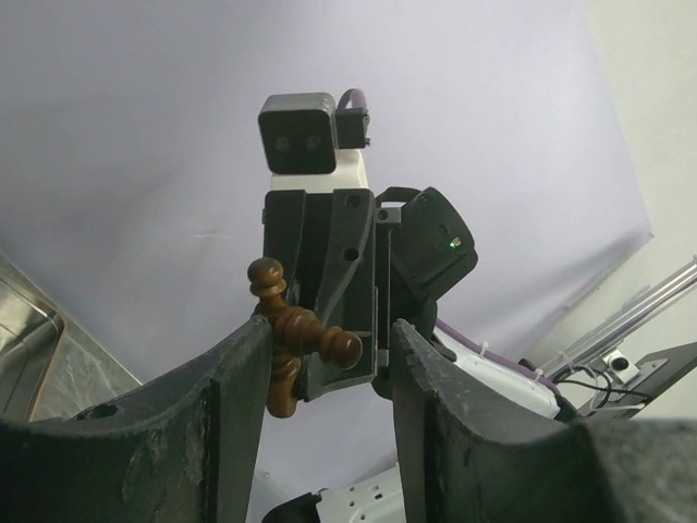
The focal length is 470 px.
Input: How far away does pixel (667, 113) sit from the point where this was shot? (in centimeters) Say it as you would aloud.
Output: eighty-one centimetres
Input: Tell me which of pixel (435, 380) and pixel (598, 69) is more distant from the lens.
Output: pixel (598, 69)
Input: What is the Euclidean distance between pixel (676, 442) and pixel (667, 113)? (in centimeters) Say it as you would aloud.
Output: ninety-seven centimetres
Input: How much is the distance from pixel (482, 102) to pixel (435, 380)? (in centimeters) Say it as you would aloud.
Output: seventy centimetres
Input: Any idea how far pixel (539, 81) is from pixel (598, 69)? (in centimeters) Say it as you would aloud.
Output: eleven centimetres
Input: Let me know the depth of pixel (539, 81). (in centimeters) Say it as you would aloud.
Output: seventy-two centimetres
